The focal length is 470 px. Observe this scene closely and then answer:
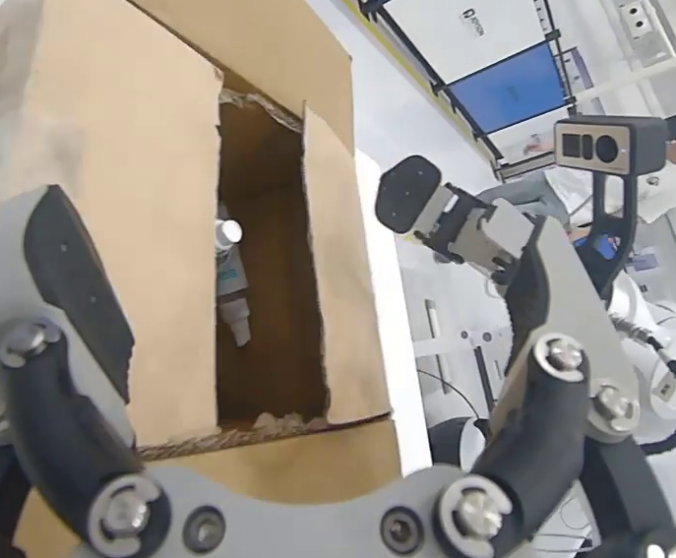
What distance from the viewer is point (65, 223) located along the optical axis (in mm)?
100

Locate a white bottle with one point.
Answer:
(231, 270)

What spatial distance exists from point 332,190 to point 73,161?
0.219 metres

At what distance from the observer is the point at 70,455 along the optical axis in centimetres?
6.8

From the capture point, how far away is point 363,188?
850 mm

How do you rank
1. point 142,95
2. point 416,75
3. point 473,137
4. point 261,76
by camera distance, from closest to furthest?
point 142,95 → point 261,76 → point 416,75 → point 473,137

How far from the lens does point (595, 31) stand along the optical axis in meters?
5.254

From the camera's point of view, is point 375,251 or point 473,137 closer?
point 375,251

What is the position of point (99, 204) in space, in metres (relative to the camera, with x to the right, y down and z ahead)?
(-0.111, -0.034, 0.208)

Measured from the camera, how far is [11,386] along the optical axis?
7.2 centimetres

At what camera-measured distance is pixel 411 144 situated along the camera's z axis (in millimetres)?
3342

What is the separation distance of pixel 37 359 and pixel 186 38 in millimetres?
263

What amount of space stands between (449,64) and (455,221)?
4.039 meters

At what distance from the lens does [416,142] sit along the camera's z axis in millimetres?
3433

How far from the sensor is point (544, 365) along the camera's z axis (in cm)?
8.5

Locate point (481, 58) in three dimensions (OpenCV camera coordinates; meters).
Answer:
(1.229, -1.857, 3.820)

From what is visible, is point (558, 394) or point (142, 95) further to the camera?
point (142, 95)

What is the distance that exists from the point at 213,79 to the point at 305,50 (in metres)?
0.139

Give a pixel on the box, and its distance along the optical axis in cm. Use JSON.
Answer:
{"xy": [137, 101], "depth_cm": 23.4}
